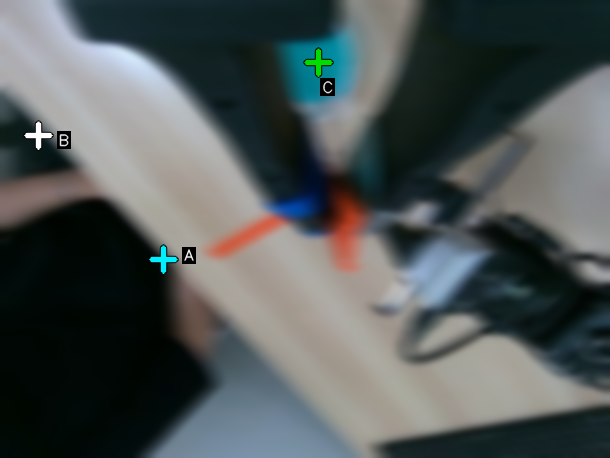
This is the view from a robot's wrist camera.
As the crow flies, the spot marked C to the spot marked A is 496 mm.
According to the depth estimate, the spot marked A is 710 mm from the camera.
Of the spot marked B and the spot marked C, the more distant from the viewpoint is the spot marked B.
